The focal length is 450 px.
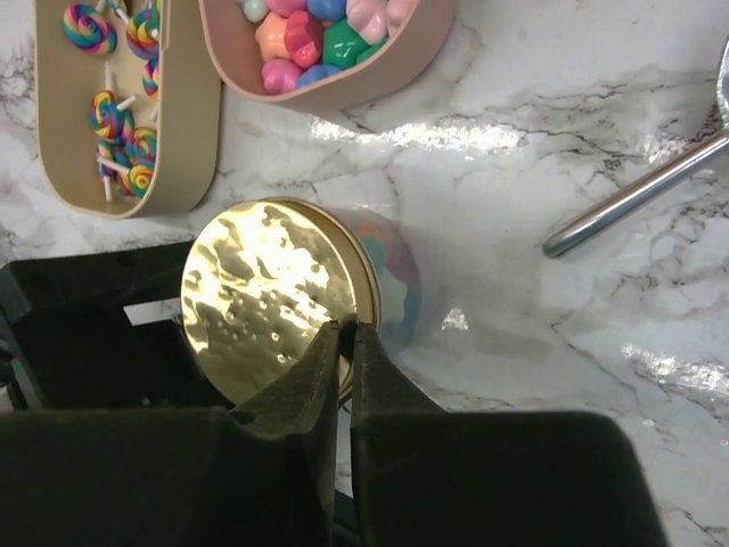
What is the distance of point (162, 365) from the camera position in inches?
8.89

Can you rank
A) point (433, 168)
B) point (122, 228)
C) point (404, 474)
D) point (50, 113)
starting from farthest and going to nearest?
point (122, 228) > point (50, 113) > point (433, 168) > point (404, 474)

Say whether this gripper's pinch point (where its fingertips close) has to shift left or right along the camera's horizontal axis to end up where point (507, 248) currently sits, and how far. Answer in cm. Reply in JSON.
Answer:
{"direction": "right", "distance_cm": 6.5}

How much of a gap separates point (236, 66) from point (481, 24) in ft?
0.344

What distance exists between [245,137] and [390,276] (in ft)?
0.399

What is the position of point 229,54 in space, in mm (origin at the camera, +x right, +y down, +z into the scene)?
(-60, -97, 193)

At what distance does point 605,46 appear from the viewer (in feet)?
0.530

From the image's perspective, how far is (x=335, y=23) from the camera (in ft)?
0.630

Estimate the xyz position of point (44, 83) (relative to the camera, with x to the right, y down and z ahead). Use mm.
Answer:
(-180, -107, 246)

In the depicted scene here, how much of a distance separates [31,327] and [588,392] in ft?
0.711

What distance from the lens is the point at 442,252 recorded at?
20.0 centimetres

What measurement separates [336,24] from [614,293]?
0.521ft

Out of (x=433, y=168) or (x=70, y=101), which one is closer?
(x=433, y=168)

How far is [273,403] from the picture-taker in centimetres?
8.2

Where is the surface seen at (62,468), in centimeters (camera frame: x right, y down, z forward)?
(-2.2, 1.4, 3.2)

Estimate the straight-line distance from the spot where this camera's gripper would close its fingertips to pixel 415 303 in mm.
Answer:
60

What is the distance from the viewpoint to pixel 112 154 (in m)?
0.260

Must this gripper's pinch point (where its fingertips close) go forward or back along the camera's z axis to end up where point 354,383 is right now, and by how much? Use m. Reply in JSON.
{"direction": "back", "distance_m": 0.055}

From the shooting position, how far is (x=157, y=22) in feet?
0.717

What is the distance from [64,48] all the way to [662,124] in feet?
0.988

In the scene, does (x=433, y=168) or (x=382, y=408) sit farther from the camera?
(x=433, y=168)

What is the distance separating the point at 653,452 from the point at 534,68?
15.7 cm

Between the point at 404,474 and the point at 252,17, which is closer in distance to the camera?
the point at 404,474

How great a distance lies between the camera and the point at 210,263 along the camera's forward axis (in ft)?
0.567

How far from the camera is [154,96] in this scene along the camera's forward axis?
249 millimetres

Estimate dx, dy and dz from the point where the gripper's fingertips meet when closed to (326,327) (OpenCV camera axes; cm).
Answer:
(-0.7, -0.4, -1.2)

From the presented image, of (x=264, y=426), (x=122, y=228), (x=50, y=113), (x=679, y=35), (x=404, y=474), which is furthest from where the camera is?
(x=122, y=228)
